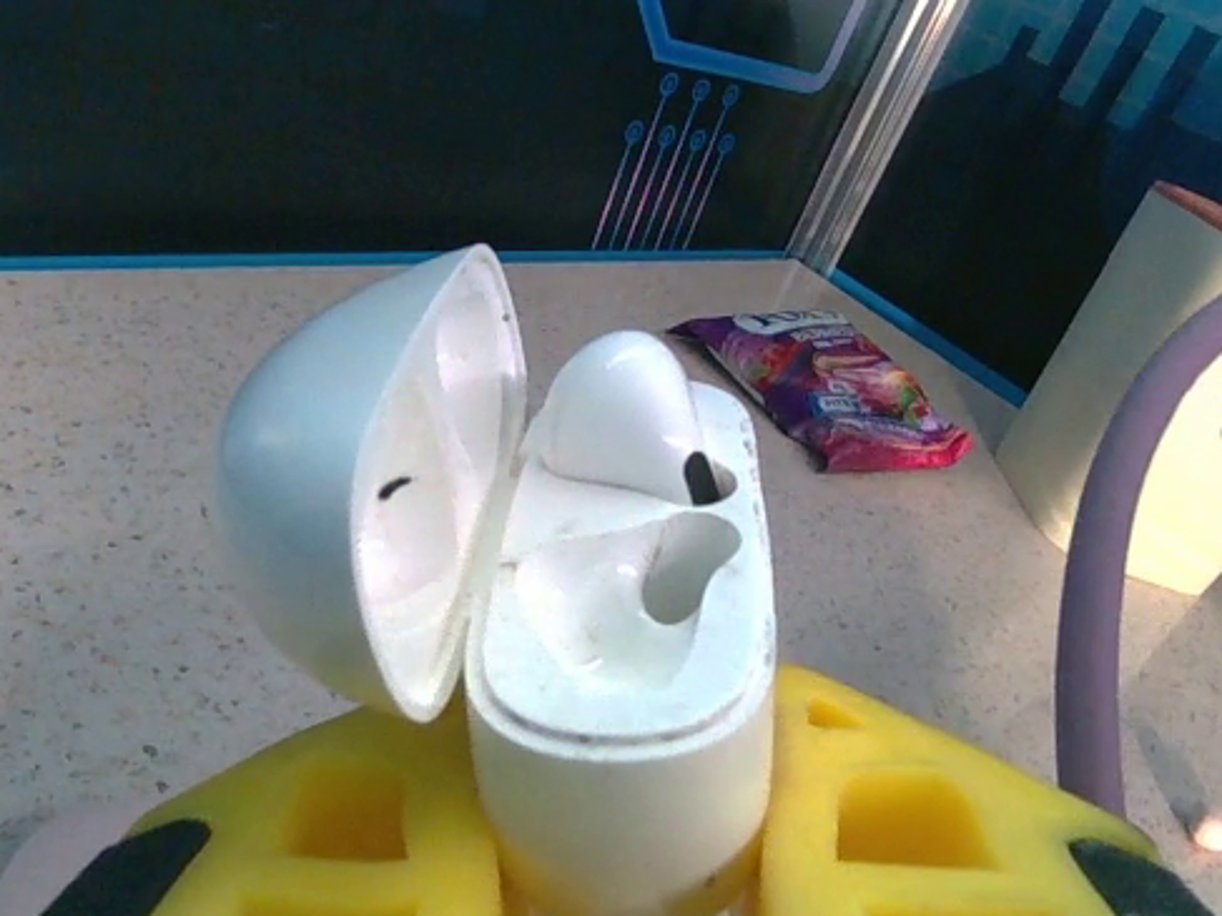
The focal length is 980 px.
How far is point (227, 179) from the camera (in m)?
0.528
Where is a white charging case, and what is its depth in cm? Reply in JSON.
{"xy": [618, 736], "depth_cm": 5.6}
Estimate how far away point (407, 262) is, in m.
0.619
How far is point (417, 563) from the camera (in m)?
0.067
